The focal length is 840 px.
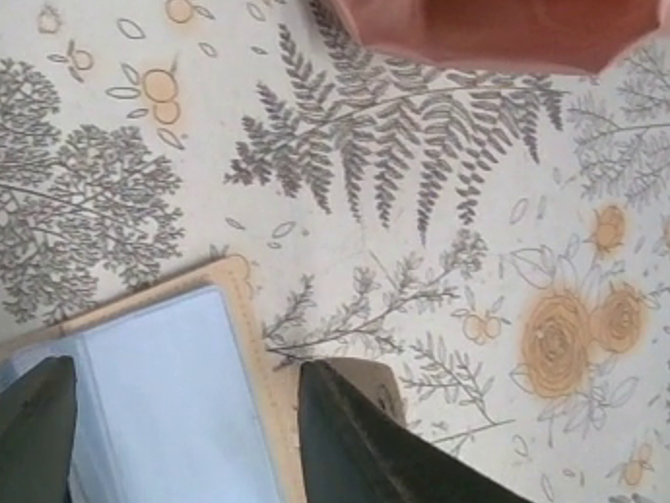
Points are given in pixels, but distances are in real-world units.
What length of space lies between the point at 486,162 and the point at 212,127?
0.385ft

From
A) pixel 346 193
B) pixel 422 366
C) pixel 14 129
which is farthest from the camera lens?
pixel 422 366

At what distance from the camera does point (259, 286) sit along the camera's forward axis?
262 millimetres

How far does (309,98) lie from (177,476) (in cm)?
12.6

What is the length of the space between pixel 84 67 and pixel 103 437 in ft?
0.343

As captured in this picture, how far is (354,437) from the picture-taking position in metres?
0.105

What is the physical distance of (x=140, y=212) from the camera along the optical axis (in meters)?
0.237

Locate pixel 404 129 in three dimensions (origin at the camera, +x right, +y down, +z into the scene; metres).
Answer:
(0.023, -0.042, 0.298)

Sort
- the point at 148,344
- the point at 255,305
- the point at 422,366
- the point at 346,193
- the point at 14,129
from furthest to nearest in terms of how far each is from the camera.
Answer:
1. the point at 422,366
2. the point at 346,193
3. the point at 255,305
4. the point at 148,344
5. the point at 14,129

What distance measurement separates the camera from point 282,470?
268mm

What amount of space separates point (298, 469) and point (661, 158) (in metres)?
0.222

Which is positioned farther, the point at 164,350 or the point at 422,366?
the point at 422,366

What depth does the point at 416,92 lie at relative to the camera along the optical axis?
0.302 m

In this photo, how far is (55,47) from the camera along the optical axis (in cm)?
22.0

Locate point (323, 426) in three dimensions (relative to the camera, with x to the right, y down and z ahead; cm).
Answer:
(-0.2, 2.5, 11.9)

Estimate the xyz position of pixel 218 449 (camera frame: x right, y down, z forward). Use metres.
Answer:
(-0.036, 0.061, 0.253)

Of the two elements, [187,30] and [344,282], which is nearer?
[187,30]

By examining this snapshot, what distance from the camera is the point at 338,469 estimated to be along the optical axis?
0.108m

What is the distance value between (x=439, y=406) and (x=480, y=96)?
0.115 m

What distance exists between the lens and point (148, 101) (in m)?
0.238

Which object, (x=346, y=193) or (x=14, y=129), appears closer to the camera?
(x=14, y=129)

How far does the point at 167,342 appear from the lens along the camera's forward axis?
242 mm
